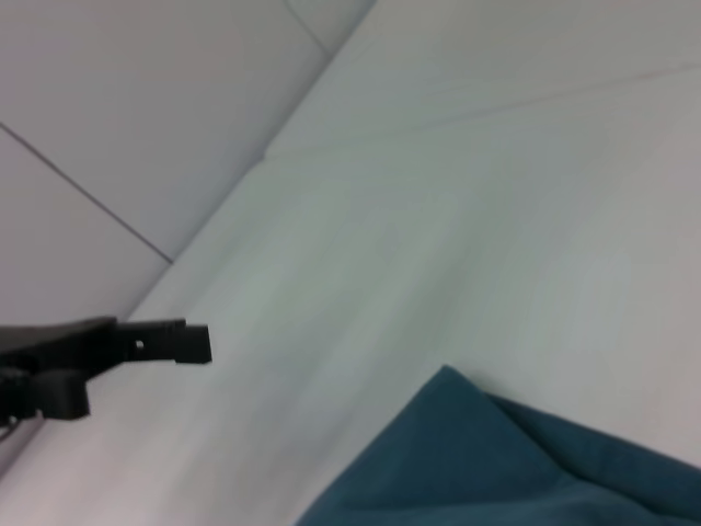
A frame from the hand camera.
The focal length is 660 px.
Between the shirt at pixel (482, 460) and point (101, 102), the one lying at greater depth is point (101, 102).
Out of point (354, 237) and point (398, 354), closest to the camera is point (398, 354).
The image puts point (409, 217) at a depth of 515mm.
